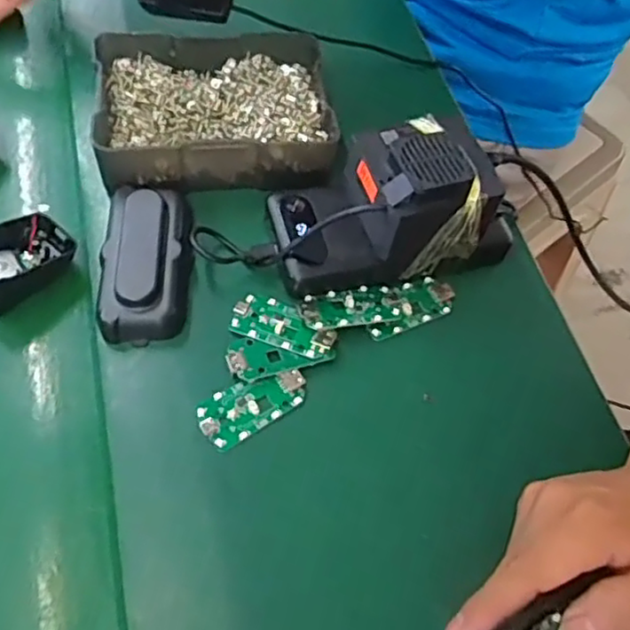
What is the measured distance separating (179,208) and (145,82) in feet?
0.39

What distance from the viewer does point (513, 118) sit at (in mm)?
643

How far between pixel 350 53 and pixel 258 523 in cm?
38.0

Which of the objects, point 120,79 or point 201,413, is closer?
point 201,413

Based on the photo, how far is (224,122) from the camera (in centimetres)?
47.4

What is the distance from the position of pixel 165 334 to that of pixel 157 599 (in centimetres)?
14.6

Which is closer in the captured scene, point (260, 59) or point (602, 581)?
point (602, 581)

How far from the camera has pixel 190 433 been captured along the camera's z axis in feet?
1.20

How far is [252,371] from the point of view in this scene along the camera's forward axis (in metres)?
0.38

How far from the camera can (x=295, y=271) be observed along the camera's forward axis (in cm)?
40.2

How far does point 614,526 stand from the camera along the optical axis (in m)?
0.28

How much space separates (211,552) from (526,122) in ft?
1.68

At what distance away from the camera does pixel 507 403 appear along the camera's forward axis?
1.308 feet

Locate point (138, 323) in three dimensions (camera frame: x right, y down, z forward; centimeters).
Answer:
(-10.3, 0.5, 38.2)

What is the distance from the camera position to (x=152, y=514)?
1.140 ft

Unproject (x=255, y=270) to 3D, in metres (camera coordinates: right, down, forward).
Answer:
(-0.039, -0.029, 0.425)

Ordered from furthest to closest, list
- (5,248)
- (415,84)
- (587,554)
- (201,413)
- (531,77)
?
(531,77), (415,84), (5,248), (201,413), (587,554)

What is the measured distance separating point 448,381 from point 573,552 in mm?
137

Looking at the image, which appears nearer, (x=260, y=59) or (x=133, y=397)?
(x=133, y=397)

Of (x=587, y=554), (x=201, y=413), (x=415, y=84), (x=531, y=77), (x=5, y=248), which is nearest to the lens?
(x=587, y=554)

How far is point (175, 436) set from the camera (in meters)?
0.36

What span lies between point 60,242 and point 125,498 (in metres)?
0.17

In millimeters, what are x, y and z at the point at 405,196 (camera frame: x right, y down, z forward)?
(51, -68, 373)
